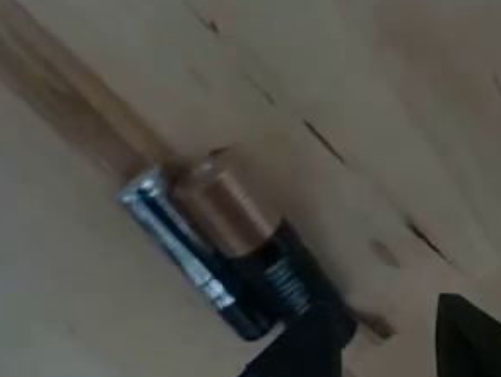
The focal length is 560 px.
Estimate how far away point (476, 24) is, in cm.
10.0
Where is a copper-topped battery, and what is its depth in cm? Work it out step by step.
Position in the image: (236, 218)
Endpoints: (193, 166), (259, 245)
Span in pixels = sqrt((259 - 193)**2 + (245 - 166)**2) = 103 px
Actual span ~ 2.0 cm
Distance = focal length * actual span / span in pixels = 560 * 2.0 / 103 = 10.9 cm
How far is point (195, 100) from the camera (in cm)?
10.2
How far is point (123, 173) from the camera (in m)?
0.108
